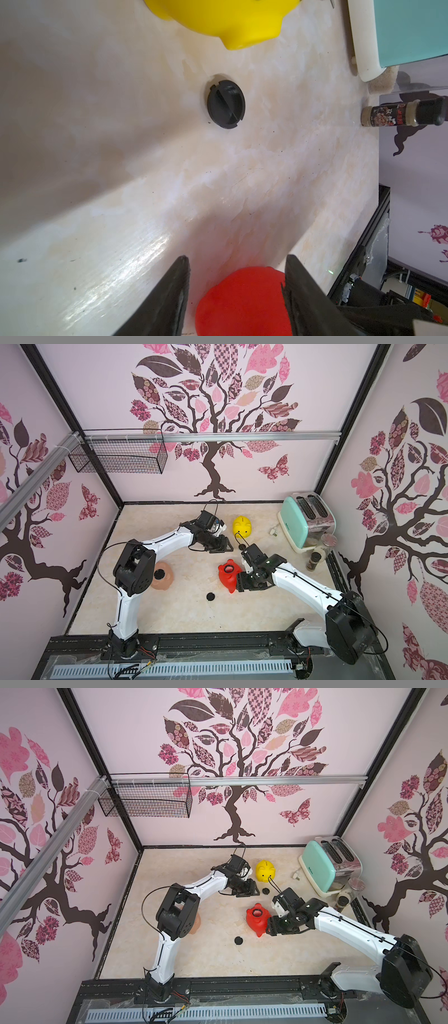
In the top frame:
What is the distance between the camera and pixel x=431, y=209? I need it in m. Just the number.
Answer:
0.478
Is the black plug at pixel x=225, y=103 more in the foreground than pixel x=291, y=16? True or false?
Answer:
True
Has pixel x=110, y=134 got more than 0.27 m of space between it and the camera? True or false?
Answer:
False
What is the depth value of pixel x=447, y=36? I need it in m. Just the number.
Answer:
0.205
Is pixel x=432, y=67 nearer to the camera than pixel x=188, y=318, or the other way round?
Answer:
pixel x=188, y=318
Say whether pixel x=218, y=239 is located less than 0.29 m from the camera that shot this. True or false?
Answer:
True
